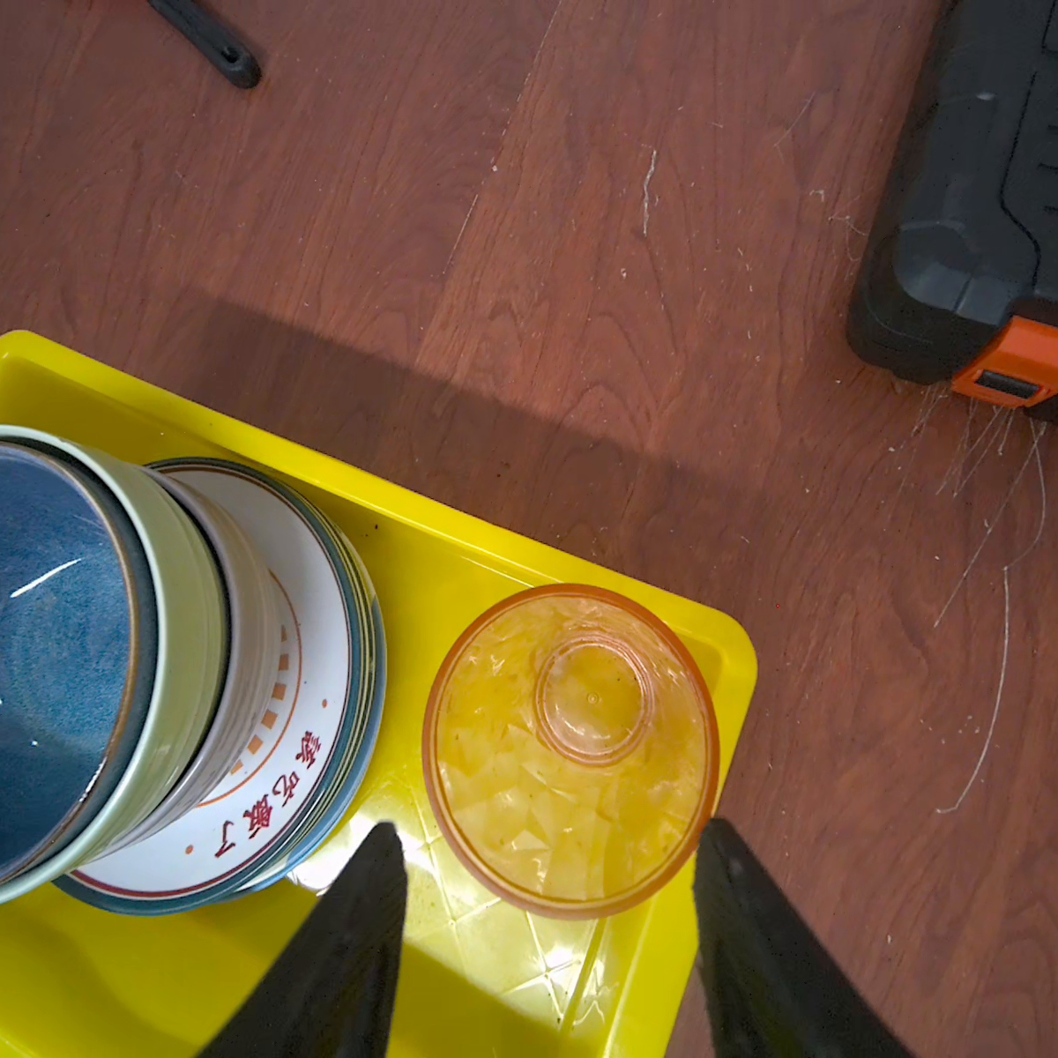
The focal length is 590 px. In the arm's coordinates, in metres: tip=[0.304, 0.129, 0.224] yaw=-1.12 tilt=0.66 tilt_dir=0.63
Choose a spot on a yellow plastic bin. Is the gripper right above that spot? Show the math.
Yellow plastic bin: pixel (45, 975)
Spot straight below the gripper: (577, 760)
Offset right in the picture: about -0.227 m
Offset up in the picture: about -0.097 m
Picture right, in the arm's axes = (cos(yaw), sin(yaw)) = (cos(-1.12), sin(-1.12)) = (0.436, -0.900)
Picture up, in the arm's axes = (-sin(yaw), cos(yaw)) = (0.900, 0.436)
Move = offset right * picture right + offset up * picture up = -0.227 * (0.436, -0.900) + (-0.097) * (0.900, 0.436) = (-0.186, 0.162) m
New position = tip + move = (0.304, 0.129) + (-0.186, 0.162) = (0.118, 0.291) m
Length of the move = sqrt((-0.186)^2 + 0.162^2) = 0.247 m
Lined up (within 0.02 m)? 0.247 >= 0.02, so no
